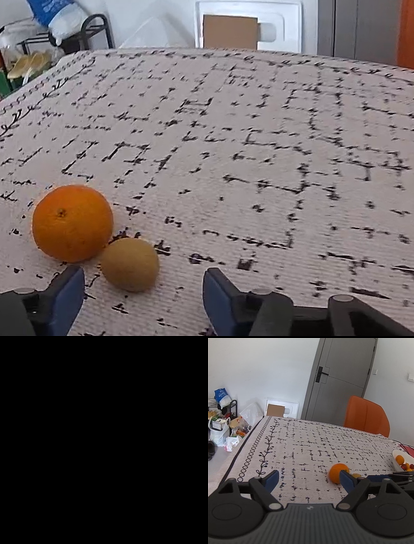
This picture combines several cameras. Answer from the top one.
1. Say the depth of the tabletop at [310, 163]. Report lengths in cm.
24.4 centimeters.
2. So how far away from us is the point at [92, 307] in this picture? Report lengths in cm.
16.8 centimeters.
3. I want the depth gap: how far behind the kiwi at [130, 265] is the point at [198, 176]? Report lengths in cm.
7.1 centimeters.
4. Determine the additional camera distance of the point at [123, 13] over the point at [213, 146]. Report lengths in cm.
145.8 centimeters.
